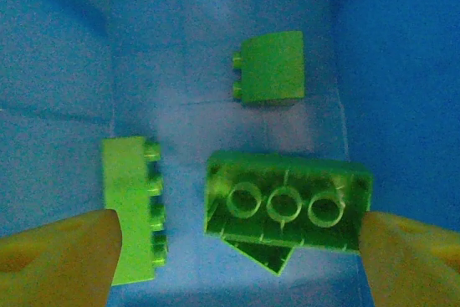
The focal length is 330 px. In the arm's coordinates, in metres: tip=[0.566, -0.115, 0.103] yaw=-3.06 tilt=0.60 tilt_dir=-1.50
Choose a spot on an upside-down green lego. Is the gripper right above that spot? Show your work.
Upside-down green lego: pixel (288, 202)
Spot straight below the gripper: (238, 207)
Offset right in the image ≈ 0.020 m
Offset up in the image ≈ 0.002 m
Image right, in the arm's axes = (cos(yaw), sin(yaw)) = (cos(-3.06), sin(-3.06)) = (-0.997, -0.082)
Image up, in the arm's axes = (-sin(yaw), cos(yaw)) = (0.082, -0.997)
Move = offset right · image right + offset up · image up = 0.020 · (-0.997, -0.082) + 0.002 · (0.082, -0.997) = (-0.020, -0.004) m
Target = tip + move = (0.566, -0.115) + (-0.020, -0.004) = (0.546, -0.119) m
Distance to move = √((-0.020)² + (-0.004)²) = 0.02040 m
Lined up (within 0.02 m)? 0.02040 ≥ 0.02, so no
